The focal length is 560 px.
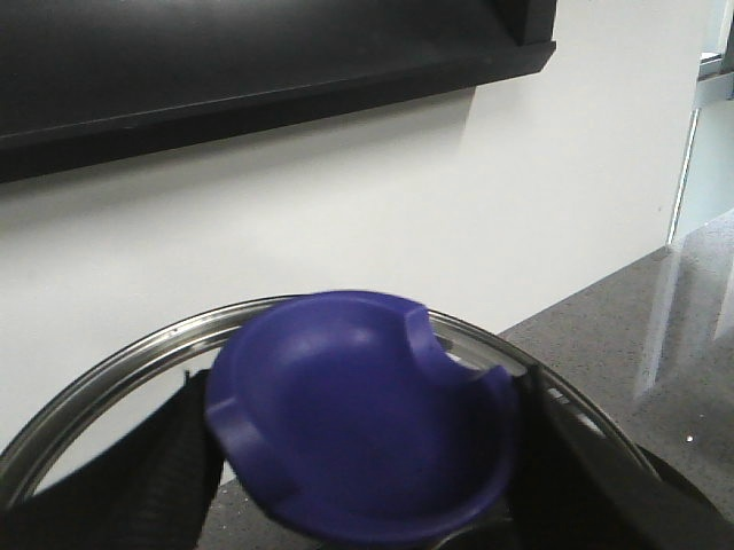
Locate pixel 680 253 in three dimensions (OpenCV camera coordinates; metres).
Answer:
(0.417, 0.005, 0.756)

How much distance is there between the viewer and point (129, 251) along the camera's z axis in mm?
374

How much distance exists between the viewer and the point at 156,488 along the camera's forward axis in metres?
0.074

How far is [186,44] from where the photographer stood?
0.304 meters

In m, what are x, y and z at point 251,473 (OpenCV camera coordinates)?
(-0.018, 0.035, 0.089)

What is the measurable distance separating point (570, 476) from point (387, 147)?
16.07 inches

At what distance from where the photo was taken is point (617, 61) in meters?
0.596

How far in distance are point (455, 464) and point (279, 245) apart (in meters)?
0.355

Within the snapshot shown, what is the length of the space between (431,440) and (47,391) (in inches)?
13.71

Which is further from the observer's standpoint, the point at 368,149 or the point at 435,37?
the point at 368,149

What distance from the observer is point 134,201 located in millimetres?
366

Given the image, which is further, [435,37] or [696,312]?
[696,312]

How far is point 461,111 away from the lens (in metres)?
0.503

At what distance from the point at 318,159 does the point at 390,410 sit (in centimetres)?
34.8

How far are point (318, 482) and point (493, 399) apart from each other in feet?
0.110

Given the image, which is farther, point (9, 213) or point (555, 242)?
point (555, 242)

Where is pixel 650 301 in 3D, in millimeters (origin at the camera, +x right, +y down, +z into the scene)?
(334, 62, 668)

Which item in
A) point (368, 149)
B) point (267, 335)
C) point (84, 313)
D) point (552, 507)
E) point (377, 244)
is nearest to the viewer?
point (552, 507)

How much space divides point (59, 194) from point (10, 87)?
0.091 meters

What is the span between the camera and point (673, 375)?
55.8cm

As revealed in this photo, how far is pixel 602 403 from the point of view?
53.0 centimetres

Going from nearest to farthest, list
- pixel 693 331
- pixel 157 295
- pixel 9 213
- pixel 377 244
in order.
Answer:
pixel 9 213 → pixel 157 295 → pixel 377 244 → pixel 693 331

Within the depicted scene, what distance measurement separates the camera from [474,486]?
9.3cm
